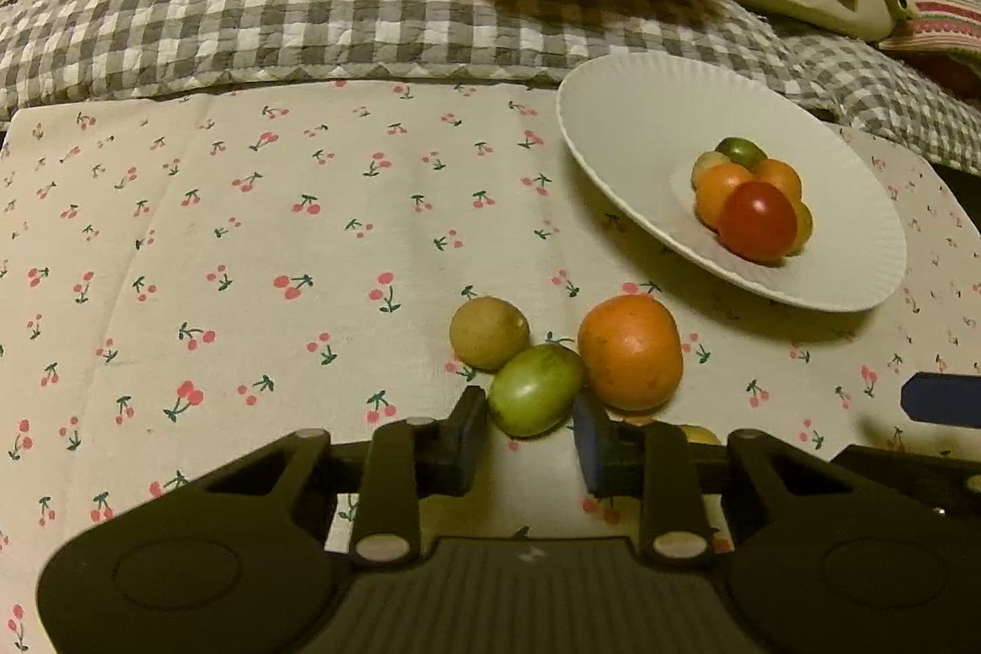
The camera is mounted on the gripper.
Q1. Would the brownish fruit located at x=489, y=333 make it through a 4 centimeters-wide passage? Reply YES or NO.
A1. YES

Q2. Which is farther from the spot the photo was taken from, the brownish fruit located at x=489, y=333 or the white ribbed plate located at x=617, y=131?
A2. white ribbed plate

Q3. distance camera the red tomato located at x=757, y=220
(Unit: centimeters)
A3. 20.5

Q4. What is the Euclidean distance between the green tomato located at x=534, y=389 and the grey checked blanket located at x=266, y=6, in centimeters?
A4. 29.0

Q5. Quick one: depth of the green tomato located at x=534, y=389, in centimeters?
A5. 15.9

